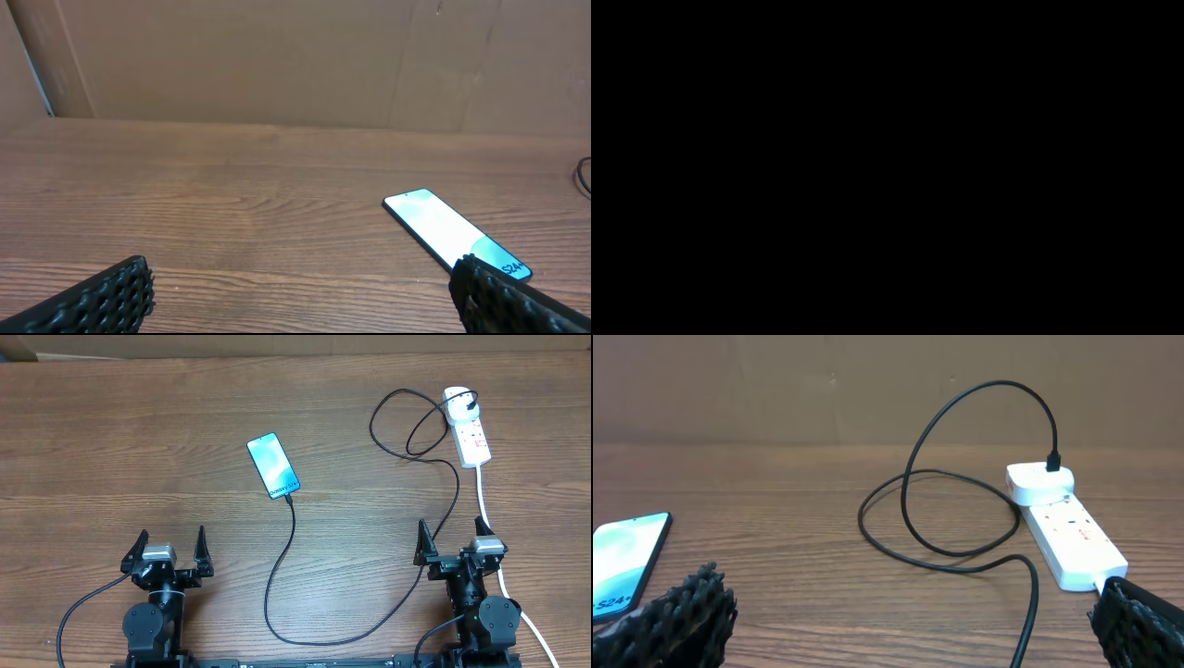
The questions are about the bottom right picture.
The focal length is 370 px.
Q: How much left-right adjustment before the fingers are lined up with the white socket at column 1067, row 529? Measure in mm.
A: 146 millimetres right
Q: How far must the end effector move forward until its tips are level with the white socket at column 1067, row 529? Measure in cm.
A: about 23.9 centimetres
